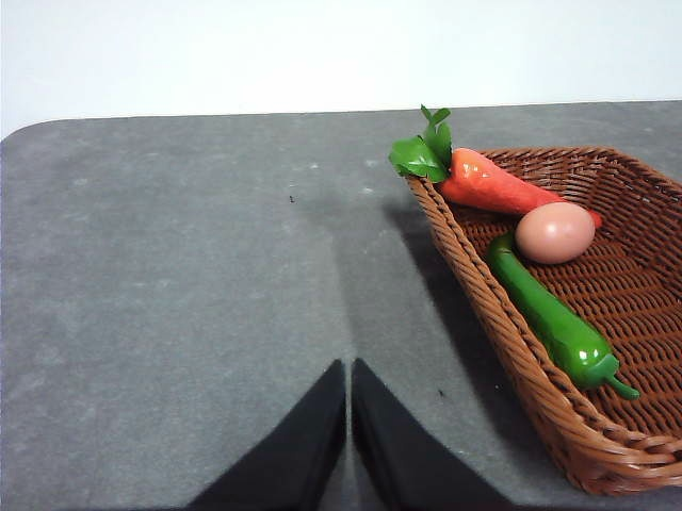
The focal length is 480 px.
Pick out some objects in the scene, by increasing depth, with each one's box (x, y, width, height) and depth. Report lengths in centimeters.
1. green chili pepper: [486, 232, 153, 167], 25.1 cm
2. brown egg: [515, 202, 81, 62], 34.1 cm
3. brown wicker basket: [407, 147, 275, 348], 34.7 cm
4. orange carrot: [436, 148, 166, 80], 37.1 cm

